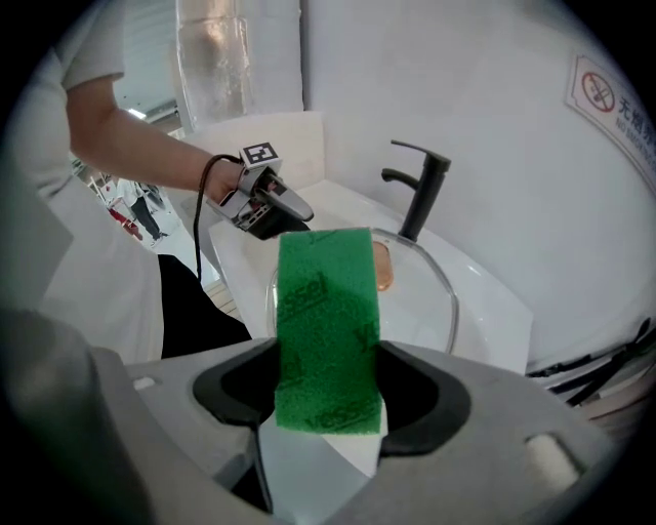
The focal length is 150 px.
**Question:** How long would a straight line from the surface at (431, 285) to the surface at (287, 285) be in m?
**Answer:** 0.258

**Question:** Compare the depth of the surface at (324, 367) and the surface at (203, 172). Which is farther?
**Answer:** surface at (203, 172)

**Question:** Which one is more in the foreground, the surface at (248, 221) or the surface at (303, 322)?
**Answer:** surface at (303, 322)

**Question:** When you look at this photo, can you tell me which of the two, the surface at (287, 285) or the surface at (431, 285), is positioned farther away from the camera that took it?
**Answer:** surface at (431, 285)

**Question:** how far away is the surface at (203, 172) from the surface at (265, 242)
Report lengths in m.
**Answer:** 0.177

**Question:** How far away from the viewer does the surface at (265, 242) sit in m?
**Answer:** 0.315

